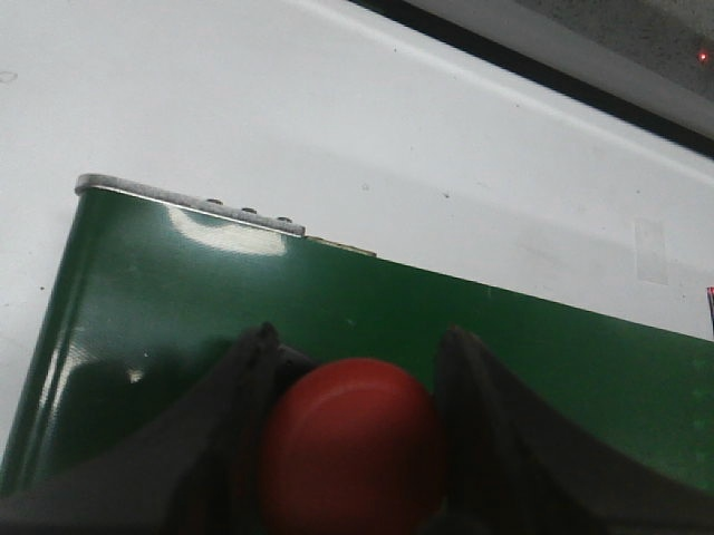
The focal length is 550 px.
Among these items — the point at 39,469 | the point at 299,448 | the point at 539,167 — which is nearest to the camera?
the point at 299,448

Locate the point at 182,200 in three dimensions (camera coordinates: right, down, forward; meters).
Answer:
(-0.063, -0.015, 0.197)

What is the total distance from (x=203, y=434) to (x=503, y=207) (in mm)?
301

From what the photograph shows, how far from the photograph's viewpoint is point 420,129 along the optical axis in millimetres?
337

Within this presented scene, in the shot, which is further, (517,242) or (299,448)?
(517,242)

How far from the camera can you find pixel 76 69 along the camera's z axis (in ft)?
0.853

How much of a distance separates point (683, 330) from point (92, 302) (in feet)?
1.259

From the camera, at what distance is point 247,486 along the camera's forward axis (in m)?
0.095

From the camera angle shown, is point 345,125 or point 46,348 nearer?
point 46,348

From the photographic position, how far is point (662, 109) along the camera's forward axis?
1.342ft

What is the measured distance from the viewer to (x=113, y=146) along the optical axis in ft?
0.848

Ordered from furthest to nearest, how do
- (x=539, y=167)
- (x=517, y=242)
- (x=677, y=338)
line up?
(x=539, y=167) → (x=517, y=242) → (x=677, y=338)

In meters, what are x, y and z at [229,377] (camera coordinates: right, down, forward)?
(-0.023, 0.024, 0.097)

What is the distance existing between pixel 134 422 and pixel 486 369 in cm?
12.4

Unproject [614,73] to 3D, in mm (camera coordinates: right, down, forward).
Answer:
(174, -115, 374)

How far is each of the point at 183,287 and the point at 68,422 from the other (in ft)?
0.174

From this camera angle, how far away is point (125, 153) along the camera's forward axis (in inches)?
10.24

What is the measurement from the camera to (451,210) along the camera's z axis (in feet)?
1.089

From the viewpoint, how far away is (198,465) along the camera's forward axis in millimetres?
69

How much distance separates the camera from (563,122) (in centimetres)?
39.2

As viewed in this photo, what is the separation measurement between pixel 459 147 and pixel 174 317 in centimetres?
22.1

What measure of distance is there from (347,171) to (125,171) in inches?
4.52

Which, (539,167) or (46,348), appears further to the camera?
(539,167)
